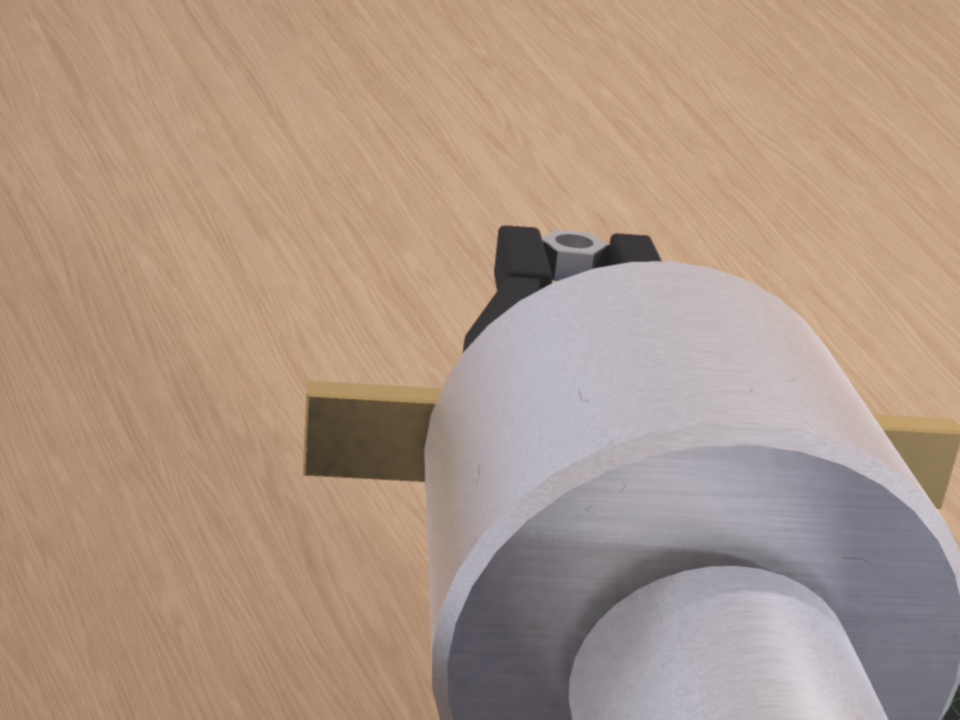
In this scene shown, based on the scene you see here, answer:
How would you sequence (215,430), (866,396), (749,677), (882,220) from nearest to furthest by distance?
(749,677)
(215,430)
(866,396)
(882,220)

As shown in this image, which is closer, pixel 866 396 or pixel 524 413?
pixel 524 413

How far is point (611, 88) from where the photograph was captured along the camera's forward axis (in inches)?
92.20

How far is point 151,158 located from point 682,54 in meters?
0.976

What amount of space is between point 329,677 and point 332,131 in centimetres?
98.8

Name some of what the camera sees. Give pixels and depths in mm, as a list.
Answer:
- nut [574,252]: 337 mm

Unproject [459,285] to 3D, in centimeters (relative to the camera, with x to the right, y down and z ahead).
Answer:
(-3.1, -11.4, 201.8)

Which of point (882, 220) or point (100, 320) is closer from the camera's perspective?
point (100, 320)

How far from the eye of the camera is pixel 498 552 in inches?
7.25

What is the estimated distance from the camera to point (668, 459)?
0.179 metres

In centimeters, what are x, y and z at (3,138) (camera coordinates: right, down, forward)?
(-77.6, -36.1, 214.4)

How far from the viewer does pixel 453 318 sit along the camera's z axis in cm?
197.5

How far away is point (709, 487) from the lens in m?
0.181

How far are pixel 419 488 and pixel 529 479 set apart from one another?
1606mm

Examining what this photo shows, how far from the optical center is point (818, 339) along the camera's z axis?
23.4 centimetres

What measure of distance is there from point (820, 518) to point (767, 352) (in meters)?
0.031

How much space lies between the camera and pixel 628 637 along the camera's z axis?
0.178m

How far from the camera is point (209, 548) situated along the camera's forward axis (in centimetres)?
169.8
